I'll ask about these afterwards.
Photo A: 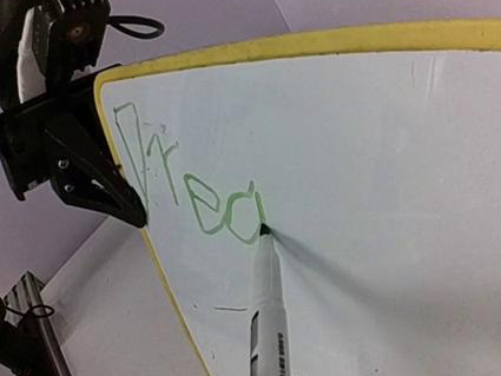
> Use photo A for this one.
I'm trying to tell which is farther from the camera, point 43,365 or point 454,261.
point 43,365
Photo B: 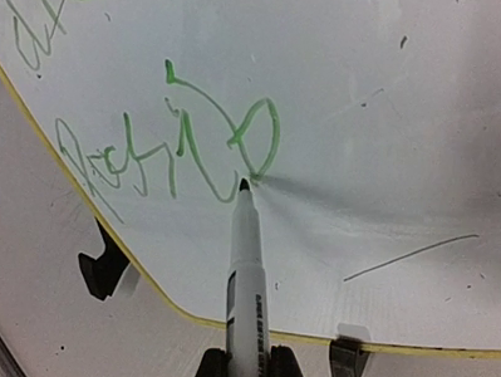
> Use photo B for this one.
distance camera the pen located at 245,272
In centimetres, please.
11
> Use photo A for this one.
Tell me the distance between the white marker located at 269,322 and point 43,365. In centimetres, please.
54
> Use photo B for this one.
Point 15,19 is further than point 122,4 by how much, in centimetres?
3
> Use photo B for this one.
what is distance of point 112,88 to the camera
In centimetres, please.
14
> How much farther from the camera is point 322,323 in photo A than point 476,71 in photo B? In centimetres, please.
6
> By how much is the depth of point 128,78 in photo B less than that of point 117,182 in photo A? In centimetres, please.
8
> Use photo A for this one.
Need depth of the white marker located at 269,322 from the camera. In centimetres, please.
10
